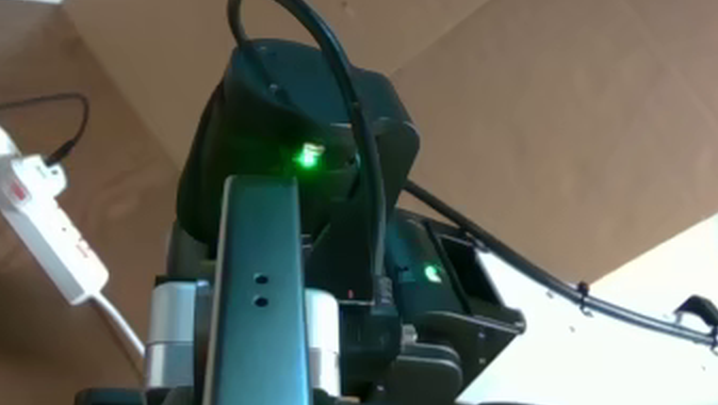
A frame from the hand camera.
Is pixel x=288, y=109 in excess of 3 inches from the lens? Yes.
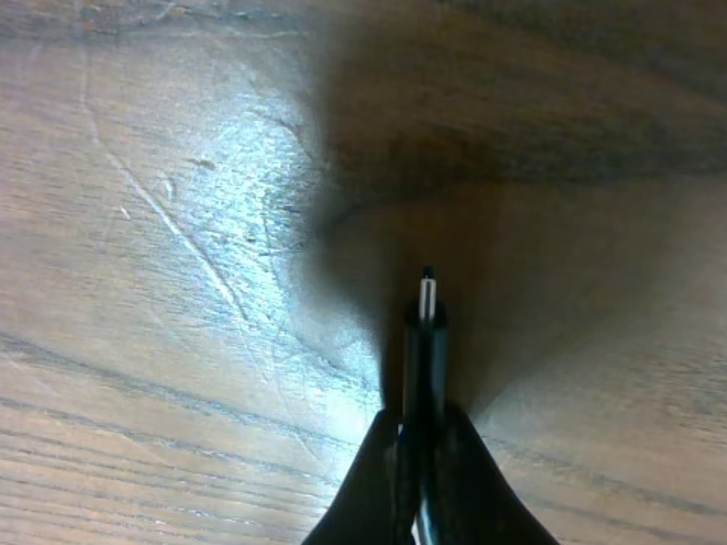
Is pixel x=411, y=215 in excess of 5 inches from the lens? No.
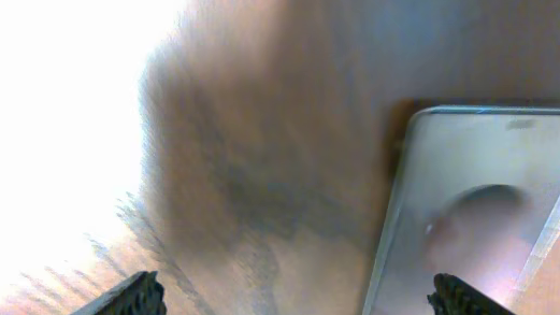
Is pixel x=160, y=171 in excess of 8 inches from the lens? No.
